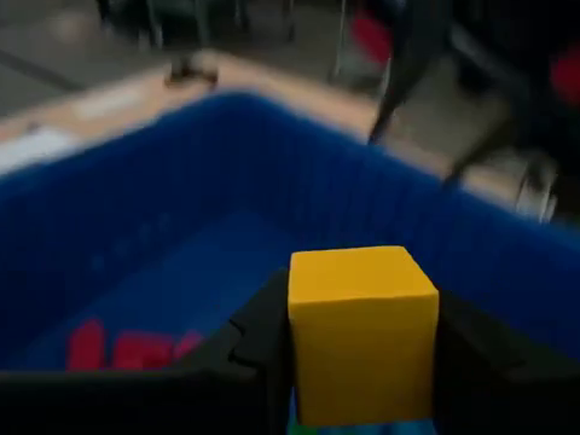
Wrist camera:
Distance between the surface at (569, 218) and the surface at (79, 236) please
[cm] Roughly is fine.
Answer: Estimated: 69cm.
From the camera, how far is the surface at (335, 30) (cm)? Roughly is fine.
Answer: Estimated at 388cm.
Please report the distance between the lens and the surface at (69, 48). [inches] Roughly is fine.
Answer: Estimated at 130in.
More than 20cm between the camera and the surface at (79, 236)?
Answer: Yes.
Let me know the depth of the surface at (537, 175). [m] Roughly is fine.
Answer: 0.75m.
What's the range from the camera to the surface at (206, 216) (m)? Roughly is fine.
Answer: The surface at (206, 216) sits about 0.60m away.
